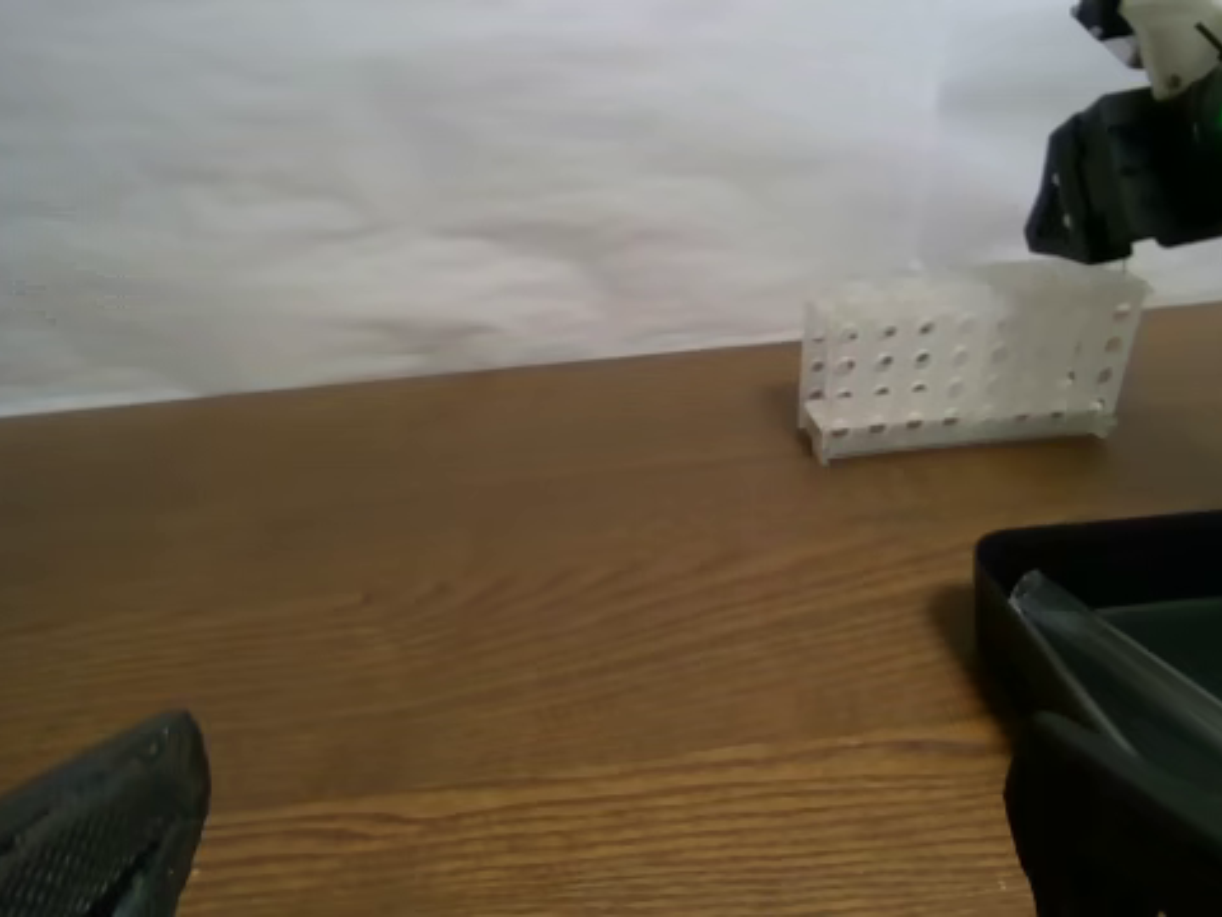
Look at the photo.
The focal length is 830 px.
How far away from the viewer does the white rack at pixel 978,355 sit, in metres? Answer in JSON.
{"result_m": 0.463}
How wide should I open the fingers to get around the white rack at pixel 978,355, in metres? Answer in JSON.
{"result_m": 0.098}
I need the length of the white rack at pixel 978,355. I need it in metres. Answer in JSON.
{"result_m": 0.185}
